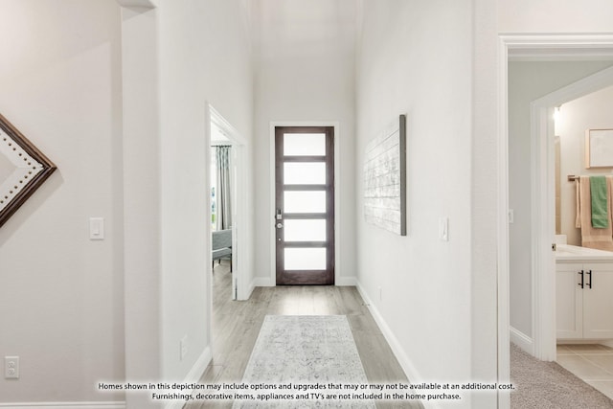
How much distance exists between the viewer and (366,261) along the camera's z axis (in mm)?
4445

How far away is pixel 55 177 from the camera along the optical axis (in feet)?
6.70

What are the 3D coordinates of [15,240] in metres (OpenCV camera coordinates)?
(-1.66, 0.21, 2.03)

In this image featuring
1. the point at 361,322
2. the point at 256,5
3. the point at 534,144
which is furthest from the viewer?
the point at 256,5

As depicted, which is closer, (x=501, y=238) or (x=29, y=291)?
(x=501, y=238)

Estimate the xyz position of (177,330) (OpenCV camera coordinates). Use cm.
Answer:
(-78, 77, 216)

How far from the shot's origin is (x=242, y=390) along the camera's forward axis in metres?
2.39

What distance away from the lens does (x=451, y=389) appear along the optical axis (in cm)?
180

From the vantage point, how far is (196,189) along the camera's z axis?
2.61 m

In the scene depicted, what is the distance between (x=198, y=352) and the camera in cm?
260

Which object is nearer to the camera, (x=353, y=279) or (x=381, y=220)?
(x=381, y=220)

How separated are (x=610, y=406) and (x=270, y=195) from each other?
416 centimetres

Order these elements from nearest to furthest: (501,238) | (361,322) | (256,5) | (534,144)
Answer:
(501,238) → (534,144) → (361,322) → (256,5)

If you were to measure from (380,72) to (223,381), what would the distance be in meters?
3.05

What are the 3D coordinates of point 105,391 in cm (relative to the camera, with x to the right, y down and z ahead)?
(-116, 108, 206)

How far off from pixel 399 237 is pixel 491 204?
4.10 ft

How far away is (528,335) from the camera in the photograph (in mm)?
2939

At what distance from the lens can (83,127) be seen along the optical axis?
2043mm

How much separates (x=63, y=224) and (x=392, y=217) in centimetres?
226

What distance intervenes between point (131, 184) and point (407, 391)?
6.97ft

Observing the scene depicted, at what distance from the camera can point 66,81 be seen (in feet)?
6.72

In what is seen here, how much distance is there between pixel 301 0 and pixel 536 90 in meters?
3.56

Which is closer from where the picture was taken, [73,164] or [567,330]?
[73,164]
